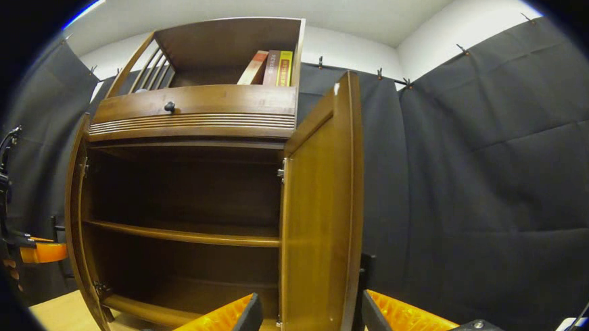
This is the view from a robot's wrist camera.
In camera coordinates, the shoe cabinet at (186, 115) has a depth of fourteen inches.
In this photo, of the surface at (300, 176) and the surface at (138, 265), the more distant one is the surface at (138, 265).
Measured from the camera, the surface at (347, 271) is five inches away.
Measured from the camera, the closer of the surface at (216, 236) and the surface at (412, 184) is the surface at (216, 236).
Between the surface at (132, 108) and the surface at (231, 286), the greater distance from the camera belongs to the surface at (231, 286).
The straight-line distance between the shoe cabinet at (186, 115) and the surface at (132, 108) is six inches.
